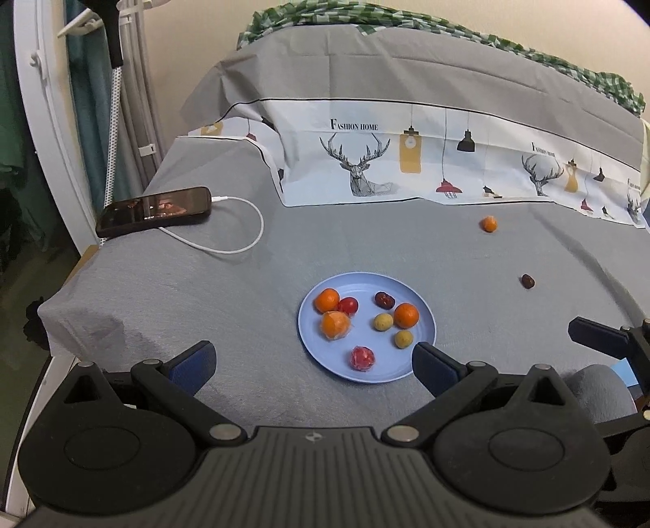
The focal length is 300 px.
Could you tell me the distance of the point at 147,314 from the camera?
0.261 m

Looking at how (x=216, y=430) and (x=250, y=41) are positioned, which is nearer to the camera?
(x=216, y=430)

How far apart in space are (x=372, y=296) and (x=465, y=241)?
28.0 centimetres

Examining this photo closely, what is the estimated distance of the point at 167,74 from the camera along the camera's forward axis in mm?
788

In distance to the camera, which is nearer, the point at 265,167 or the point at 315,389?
the point at 315,389

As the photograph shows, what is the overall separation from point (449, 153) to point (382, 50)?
338 millimetres

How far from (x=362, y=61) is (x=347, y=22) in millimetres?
139

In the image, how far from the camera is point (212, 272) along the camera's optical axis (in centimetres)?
33.6

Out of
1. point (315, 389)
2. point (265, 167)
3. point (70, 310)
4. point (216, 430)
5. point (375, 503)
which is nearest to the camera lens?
point (375, 503)

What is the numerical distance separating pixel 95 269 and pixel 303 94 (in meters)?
0.629

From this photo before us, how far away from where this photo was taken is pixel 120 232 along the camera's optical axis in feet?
1.061

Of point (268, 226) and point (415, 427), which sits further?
point (268, 226)

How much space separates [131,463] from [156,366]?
0.164 ft

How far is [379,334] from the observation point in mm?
422

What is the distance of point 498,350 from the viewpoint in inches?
15.58

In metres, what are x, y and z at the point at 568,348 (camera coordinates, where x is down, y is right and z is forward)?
(0.135, 0.441, 0.379)

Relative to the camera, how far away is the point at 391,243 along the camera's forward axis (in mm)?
586

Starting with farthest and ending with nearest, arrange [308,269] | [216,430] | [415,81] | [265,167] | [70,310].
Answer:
[415,81] > [265,167] > [308,269] > [70,310] > [216,430]

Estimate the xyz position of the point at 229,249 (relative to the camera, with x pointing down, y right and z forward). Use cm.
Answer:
(-2.6, -10.7, 36.4)

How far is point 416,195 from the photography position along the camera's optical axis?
0.717 m

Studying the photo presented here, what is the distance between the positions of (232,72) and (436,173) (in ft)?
2.020

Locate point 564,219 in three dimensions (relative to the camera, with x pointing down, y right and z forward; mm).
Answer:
(-149, 723, 649)

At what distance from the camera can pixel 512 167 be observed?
0.734 meters
